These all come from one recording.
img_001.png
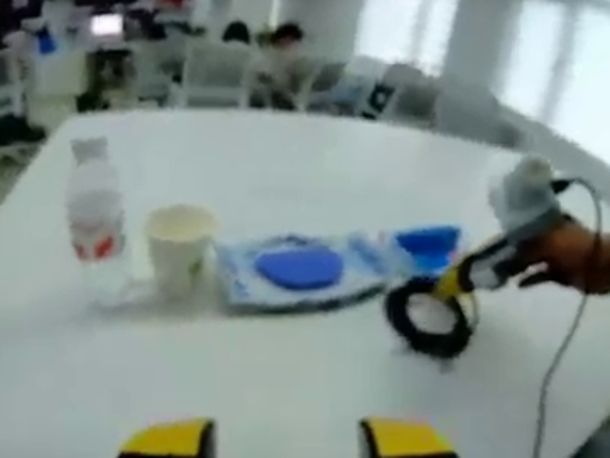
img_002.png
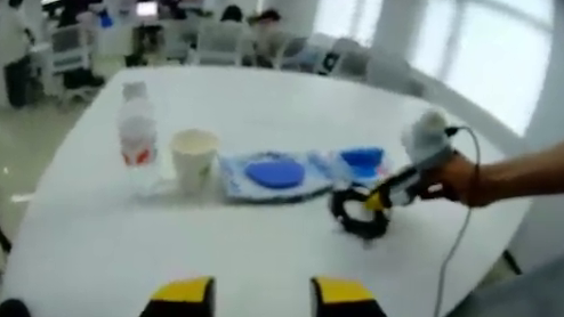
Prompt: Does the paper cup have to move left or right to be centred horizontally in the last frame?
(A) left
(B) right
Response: (B) right

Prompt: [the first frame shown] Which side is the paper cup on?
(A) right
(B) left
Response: (B) left

